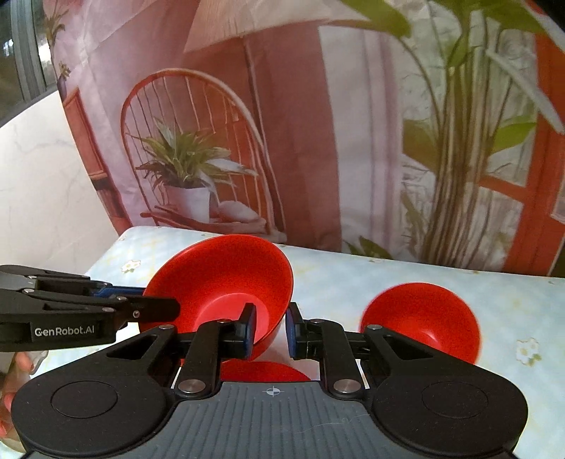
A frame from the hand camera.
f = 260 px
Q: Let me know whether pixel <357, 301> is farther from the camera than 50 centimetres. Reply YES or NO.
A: NO
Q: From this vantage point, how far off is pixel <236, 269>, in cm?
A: 20.3 centimetres from the camera.
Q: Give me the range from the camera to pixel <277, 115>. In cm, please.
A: Maybe 35.7 centimetres.
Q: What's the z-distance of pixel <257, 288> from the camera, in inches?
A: Its depth is about 7.8 inches.
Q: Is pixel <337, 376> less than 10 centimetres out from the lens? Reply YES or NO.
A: YES
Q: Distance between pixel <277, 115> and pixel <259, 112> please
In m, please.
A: Roughly 0.029 metres.
